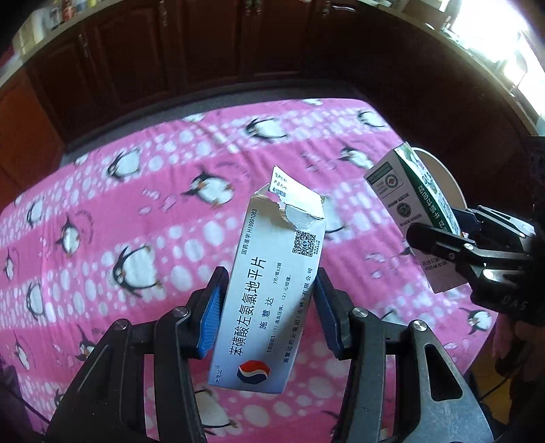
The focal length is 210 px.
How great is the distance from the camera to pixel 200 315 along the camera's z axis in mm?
75

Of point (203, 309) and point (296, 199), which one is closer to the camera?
point (203, 309)

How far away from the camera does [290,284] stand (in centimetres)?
10.5

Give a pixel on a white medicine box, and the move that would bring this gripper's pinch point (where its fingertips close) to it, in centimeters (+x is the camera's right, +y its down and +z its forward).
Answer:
[273,283], offset (0.2, -0.5, -2.8)

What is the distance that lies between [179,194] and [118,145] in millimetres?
145

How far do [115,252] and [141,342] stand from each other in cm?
15.7

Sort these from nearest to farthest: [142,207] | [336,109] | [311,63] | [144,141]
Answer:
[142,207]
[144,141]
[336,109]
[311,63]

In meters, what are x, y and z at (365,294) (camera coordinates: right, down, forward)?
(0.096, 0.072, 0.186)

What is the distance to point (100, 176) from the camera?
204 millimetres

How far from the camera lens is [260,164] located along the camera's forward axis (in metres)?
0.234

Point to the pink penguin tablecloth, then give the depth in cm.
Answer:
(136, 204), 19.6 cm

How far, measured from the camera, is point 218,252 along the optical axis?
0.188m

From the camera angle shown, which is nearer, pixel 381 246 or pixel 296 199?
pixel 296 199

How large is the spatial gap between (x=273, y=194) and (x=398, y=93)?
1.393m

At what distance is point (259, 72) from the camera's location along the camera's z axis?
3.382ft

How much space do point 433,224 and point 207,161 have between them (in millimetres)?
230

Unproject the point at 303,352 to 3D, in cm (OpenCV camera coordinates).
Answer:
(2.9, 11.4, 15.8)

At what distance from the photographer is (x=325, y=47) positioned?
0.954 meters

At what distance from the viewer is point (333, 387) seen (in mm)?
138

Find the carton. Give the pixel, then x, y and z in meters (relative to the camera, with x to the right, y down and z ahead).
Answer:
(419, 211), at (0.105, -0.008, 0.120)
